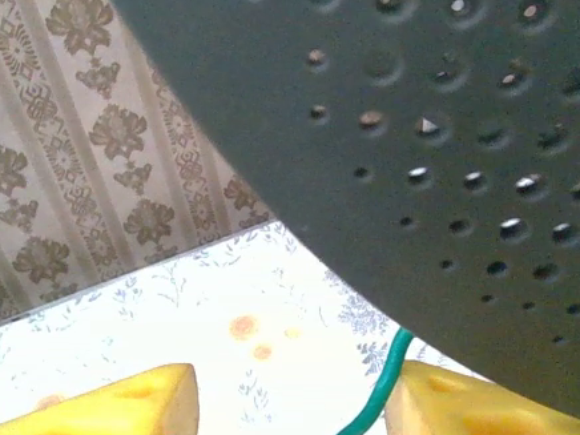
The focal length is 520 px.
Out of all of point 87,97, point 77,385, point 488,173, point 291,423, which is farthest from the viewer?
point 87,97

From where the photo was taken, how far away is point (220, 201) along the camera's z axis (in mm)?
730

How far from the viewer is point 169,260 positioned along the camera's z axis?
2.163 feet

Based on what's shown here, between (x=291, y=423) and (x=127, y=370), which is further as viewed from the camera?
(x=127, y=370)

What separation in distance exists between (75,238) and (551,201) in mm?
690

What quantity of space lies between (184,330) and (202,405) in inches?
3.82

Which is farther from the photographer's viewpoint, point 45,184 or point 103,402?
point 45,184

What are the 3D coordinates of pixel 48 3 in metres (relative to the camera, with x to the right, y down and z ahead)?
(-0.245, -0.217, 0.510)

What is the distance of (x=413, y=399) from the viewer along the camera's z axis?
77 mm

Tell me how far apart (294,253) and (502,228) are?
0.597 meters

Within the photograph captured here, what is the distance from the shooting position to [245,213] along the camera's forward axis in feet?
2.497

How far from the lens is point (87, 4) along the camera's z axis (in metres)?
0.525

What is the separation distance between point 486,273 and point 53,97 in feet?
1.964

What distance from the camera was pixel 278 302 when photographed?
1.910 feet

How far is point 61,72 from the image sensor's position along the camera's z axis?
1.806 feet

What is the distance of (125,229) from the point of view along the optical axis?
27.18 inches

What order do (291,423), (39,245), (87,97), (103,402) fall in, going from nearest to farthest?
(103,402) < (291,423) < (87,97) < (39,245)

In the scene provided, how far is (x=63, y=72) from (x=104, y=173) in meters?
0.134

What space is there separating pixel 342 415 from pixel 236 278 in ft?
0.703

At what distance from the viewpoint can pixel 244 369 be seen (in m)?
0.519

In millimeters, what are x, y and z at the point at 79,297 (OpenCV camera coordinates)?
(-254, 96, 627)

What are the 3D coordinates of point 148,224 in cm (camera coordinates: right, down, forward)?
(-19.1, 0.8, 70.0)
